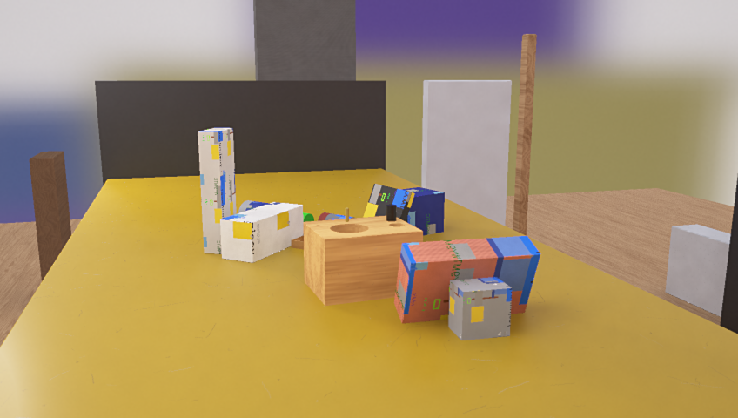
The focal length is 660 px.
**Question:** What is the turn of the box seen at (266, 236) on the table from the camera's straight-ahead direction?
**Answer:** Approximately 25 deg.

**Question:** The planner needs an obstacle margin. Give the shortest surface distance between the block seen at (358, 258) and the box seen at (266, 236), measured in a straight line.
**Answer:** Approximately 12 centimeters.

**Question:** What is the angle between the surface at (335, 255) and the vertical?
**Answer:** Approximately 0 deg.

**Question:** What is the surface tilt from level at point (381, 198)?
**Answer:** Approximately 67 deg.

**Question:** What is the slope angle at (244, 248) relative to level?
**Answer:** Approximately 90 deg.

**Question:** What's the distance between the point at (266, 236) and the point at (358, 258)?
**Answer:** Approximately 23 centimeters.

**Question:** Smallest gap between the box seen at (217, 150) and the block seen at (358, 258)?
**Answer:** Approximately 18 centimeters.

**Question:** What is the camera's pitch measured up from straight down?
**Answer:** Approximately 78 deg.

